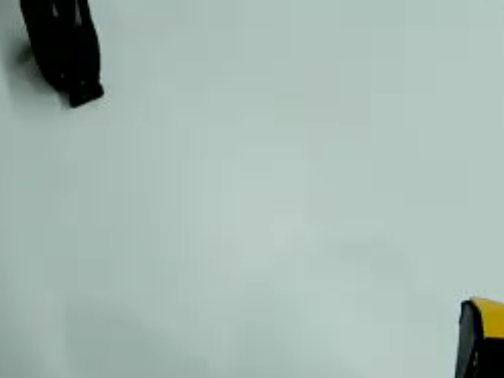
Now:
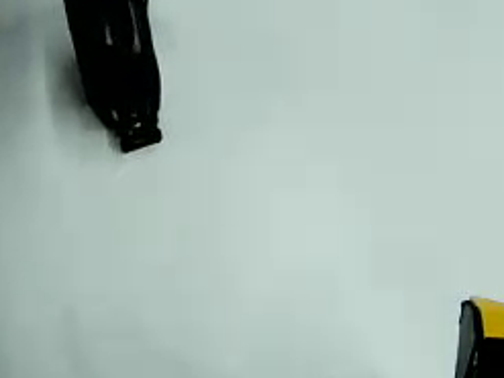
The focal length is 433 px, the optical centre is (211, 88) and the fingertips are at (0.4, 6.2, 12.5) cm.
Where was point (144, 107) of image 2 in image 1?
[88, 70]
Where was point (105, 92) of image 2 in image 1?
[53, 59]
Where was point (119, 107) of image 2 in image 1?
[66, 70]
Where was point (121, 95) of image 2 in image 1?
[67, 61]
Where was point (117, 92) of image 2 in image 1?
[64, 60]
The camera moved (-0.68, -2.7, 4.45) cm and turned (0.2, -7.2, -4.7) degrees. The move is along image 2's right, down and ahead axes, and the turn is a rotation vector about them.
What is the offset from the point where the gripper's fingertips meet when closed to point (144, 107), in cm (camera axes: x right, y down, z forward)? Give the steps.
In image 1: (88, 70)
Lens distortion: small
With the camera's turn undone = (88, 70) rotated by (-0.2, 7.2, 4.7) degrees = (147, 64)
Shift in y = 64 − 107 = -43 px
Pixels from centre = 64 − 88 = -24 px
Depth = (focal length × move down − pixels from centre × move ahead) ÷ shift = (433 × (-2.7) − (-24) × 4.45) ÷ (-43) = (-1169.1 − (-106.8)) ÷ (-43) = -1062.3 ÷ (-43) = 24.7 cm
Right of the camera = (x − centre x) × depth ÷ focal length = (144 − 211) × 24.7 ÷ 433 = -3.8 cm
Down from the camera = (y − centre y) × depth ÷ focal length = (107 − 88) × 24.7 ÷ 433 = 1.1 cm
From the fingertips = (right, down, depth) − fingertips = (-3.8, 1.1, 24.7) − (0.4, 6.2, 12.5) = (-4.2, -5.1, 12.2) cm
If I closed now, would that point be between the fingertips? no
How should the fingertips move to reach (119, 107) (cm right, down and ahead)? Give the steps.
In image 1: (66, 70)
Lens distortion: small
With the camera's turn undone = (66, 70) rotated by (-0.2, 7.2, 4.7) degrees = (126, 63)
Shift in y = 63 − 107 = -44 px
Pixels from centre = 63 − 88 = -25 px
Depth = (focal length × move down − pixels from centre × move ahead) ÷ shift = (433 × (-2.7) − (-25) × 4.45) ÷ (-44) = (-1169.1 − (-111.25)) ÷ (-44) = -1057.85 ÷ (-44) = 24.0 cm
Right of the camera = (x − centre x) × depth ÷ focal length = (119 − 211) × 24.0 ÷ 433 = -5.1 cm
Down from the camera = (y − centre y) × depth ÷ focal length = (107 − 88) × 24.0 ÷ 433 = 1.1 cm
From the fingertips = (right, down, depth) − fingertips = (-5.1, 1.1, 24.0) − (0.4, 6.2, 12.5) = (-5.5, -5.1, 11.5) cm
If I closed now, would that point be between the fingertips? no
